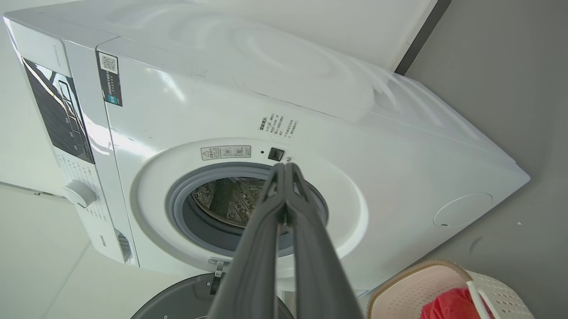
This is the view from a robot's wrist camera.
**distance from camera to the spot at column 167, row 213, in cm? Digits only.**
46.5

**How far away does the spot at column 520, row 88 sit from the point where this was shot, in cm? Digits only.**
44.7

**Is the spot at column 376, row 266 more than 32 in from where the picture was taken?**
no

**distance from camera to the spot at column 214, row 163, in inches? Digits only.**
14.6

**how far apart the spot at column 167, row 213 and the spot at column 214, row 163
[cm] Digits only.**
19.7

